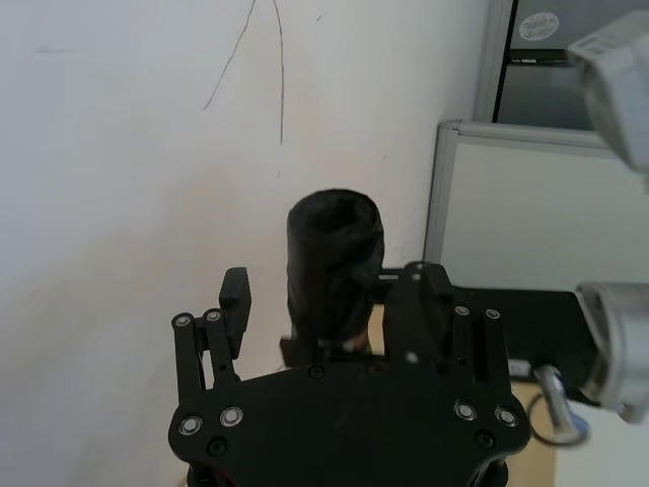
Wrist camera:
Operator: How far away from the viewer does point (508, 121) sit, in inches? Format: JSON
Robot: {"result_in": 37.9}
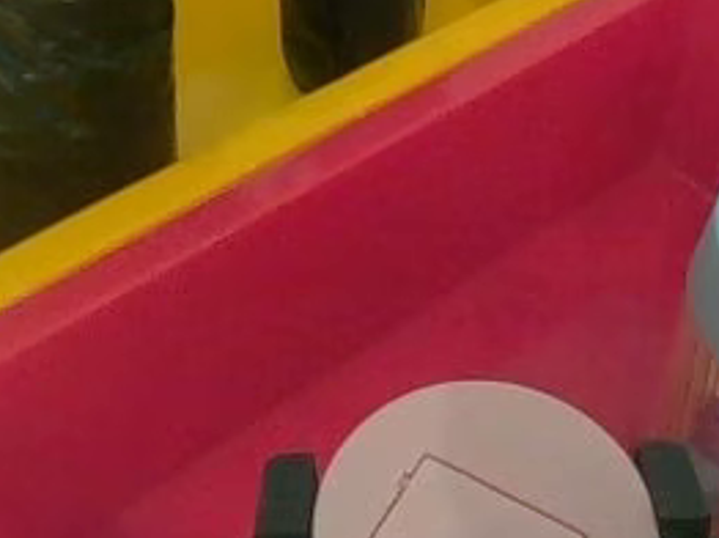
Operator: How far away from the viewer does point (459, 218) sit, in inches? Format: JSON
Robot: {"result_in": 10.1}
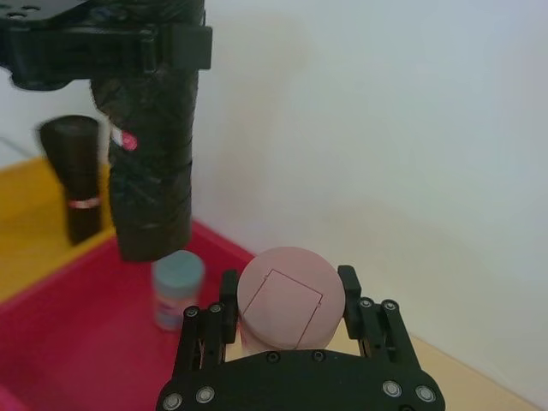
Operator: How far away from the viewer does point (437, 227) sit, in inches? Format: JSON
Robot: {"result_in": 11.7}
